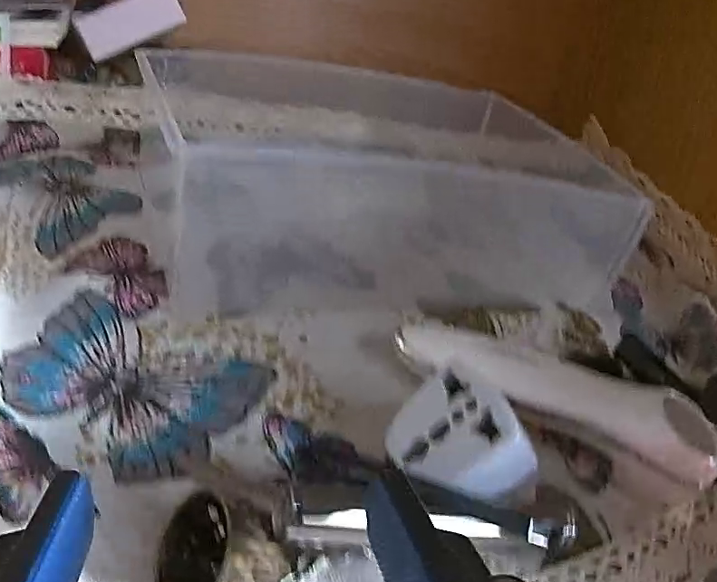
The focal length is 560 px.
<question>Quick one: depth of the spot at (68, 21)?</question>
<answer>Close to 29.0 cm.</answer>
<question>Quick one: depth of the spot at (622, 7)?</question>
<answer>Close to 47.7 cm.</answer>
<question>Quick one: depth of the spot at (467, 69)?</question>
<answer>Close to 53.2 cm.</answer>
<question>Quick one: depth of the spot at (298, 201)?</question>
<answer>Close to 19.6 cm.</answer>
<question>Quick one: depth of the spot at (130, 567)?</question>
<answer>Close to 12.1 cm.</answer>
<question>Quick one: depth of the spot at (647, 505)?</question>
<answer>Close to 19.2 cm.</answer>
